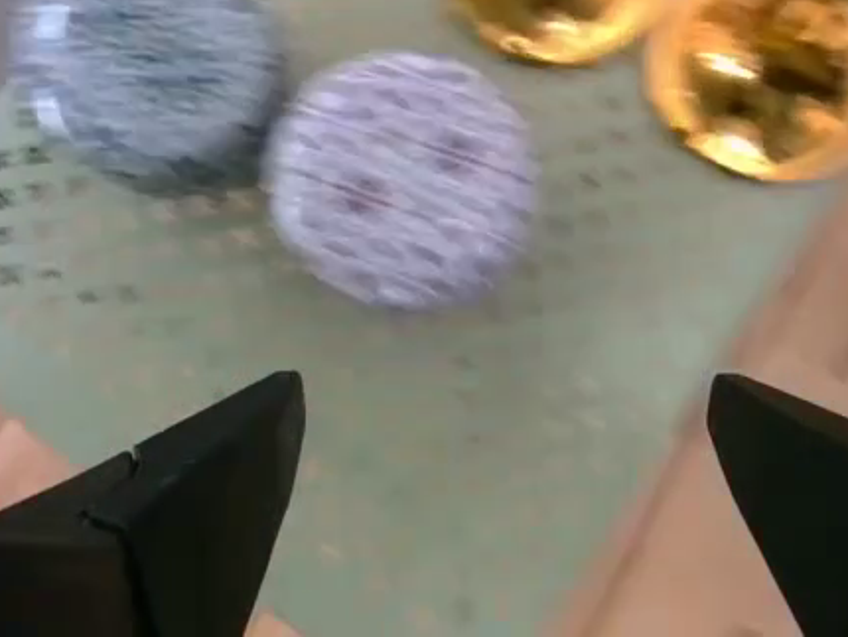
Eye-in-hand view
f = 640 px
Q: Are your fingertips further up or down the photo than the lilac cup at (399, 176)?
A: down
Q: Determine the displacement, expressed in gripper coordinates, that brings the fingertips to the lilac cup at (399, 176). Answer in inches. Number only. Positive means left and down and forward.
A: [0.9, -1.2, 1.9]
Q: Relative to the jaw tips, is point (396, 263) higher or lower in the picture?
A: higher
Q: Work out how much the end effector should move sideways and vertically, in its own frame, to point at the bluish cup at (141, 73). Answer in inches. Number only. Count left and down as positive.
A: [3.2, -2.0]
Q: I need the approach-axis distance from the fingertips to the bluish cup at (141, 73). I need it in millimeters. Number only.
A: 55
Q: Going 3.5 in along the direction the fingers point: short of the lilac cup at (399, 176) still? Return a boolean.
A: false
